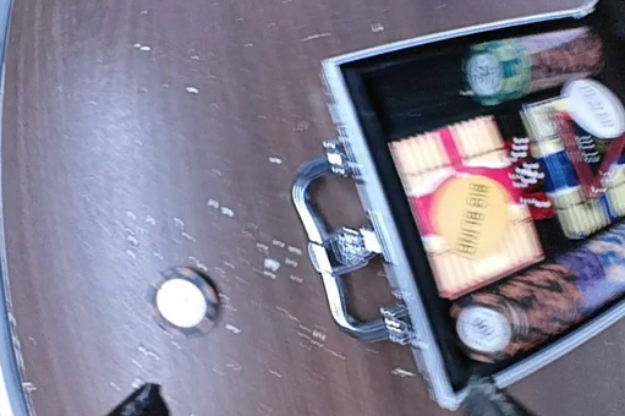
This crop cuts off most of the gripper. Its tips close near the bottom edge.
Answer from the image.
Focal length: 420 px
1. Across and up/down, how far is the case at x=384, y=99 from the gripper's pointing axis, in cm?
Right: 4.4 cm, up: 3.5 cm
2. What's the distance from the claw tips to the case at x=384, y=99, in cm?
About 19.8 cm
